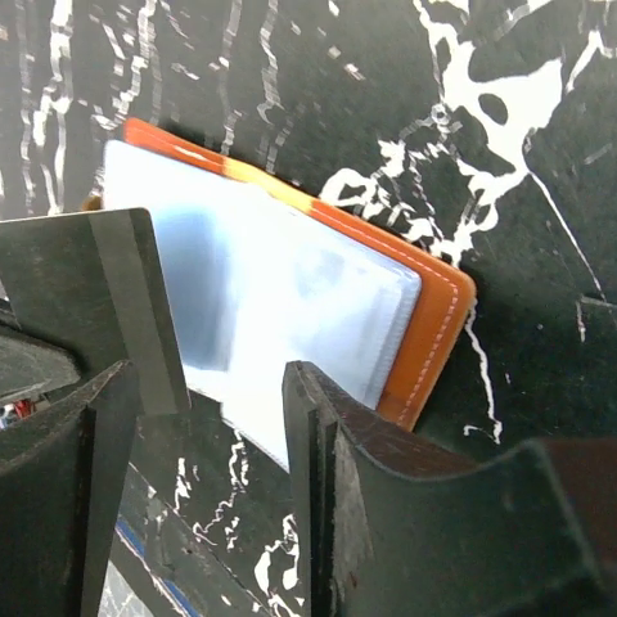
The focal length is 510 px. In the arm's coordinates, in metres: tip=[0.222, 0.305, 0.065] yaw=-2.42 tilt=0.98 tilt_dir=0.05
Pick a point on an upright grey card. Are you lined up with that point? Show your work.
Upright grey card: at (90, 304)
Spot straight below the gripper: (295, 338)
Offset right in the image ≈ -0.048 m
Offset up in the image ≈ 0.012 m
Image right, in the arm's axes = (cos(yaw), sin(yaw)) = (cos(-2.42), sin(-2.42)) = (-0.751, -0.661)
Image up, in the arm's axes = (-sin(yaw), cos(yaw)) = (0.661, -0.751)
Move = offset right · image right + offset up · image up = -0.048 · (-0.751, -0.661) + 0.012 · (0.661, -0.751) = (0.044, 0.023) m
Goal = tip + move = (0.222, 0.305) + (0.044, 0.023) = (0.266, 0.328) m
Distance to move = √(0.044² + 0.023²) = 0.050 m
Lined up (within 0.02 m)? 0.050 ≥ 0.02, so no
